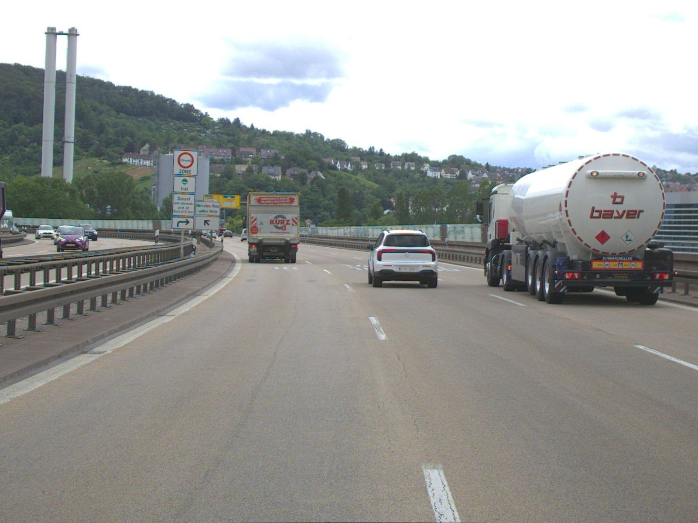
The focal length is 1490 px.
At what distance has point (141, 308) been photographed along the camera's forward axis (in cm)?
2745

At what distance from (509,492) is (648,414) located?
14.4 feet

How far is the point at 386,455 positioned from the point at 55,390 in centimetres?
490

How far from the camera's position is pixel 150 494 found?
876 centimetres

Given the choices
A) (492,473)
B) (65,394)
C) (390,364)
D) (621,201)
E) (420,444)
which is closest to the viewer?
(492,473)

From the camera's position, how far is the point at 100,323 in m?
23.0

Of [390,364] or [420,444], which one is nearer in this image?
[420,444]

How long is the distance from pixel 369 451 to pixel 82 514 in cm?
298

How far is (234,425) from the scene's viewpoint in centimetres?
1193

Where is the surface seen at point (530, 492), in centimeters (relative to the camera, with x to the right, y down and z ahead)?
(110, 139, 906)

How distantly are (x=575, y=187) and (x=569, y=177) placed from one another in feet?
4.87

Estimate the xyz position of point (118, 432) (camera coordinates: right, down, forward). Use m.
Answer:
(-1.76, 1.30, 11.41)

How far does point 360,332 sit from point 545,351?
4.12 meters

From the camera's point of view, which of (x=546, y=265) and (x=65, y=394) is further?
(x=546, y=265)

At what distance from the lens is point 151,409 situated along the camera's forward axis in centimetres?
1290

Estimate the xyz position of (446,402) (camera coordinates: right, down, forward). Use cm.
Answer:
(89, 129, 1376)

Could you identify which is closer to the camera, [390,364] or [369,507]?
[369,507]

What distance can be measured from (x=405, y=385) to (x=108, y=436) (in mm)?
4782

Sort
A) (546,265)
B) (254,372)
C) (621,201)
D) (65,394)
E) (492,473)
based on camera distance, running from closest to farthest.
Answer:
(492,473), (65,394), (254,372), (621,201), (546,265)

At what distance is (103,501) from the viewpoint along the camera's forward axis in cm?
856

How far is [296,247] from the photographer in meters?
74.5

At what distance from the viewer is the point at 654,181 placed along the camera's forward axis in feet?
105

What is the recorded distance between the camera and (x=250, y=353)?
1909 centimetres
